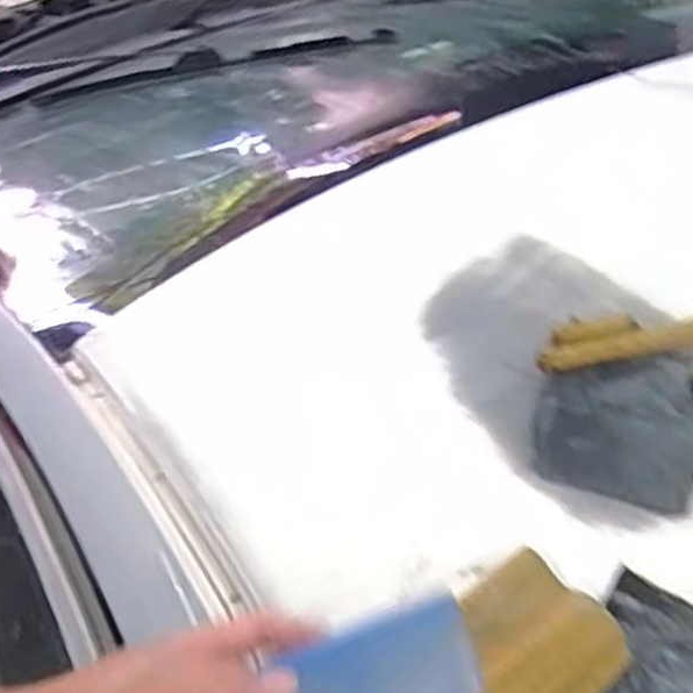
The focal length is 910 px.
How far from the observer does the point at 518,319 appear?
2.195ft

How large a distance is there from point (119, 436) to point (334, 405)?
165 millimetres

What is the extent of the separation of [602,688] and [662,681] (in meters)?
0.038

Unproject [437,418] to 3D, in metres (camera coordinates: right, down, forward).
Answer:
(0.063, 0.050, 0.625)

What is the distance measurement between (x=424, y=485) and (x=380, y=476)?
0.099 ft

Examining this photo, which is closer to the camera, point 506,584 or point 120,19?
point 506,584

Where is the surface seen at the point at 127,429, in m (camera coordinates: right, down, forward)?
(-0.163, 0.062, 0.678)

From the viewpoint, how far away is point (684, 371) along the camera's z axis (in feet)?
2.046

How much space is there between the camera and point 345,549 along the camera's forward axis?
1.893 ft

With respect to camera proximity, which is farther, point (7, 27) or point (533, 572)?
point (7, 27)

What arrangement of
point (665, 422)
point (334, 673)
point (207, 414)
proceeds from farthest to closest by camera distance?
1. point (207, 414)
2. point (665, 422)
3. point (334, 673)

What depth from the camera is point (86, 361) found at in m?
0.729

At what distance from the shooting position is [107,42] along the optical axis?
1541 millimetres

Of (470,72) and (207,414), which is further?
(470,72)

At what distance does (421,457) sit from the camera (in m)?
0.608

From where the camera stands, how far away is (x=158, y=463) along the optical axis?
65.2 centimetres

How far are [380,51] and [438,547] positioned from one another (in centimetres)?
80.2

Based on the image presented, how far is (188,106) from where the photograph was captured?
1262 millimetres

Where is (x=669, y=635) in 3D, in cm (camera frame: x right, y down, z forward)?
(18.4, 16.5, 51.5)

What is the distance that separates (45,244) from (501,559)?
3.242ft

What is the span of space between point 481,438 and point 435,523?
0.071m

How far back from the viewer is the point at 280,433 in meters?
0.634

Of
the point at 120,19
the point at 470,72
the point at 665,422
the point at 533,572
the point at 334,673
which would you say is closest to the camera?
the point at 334,673
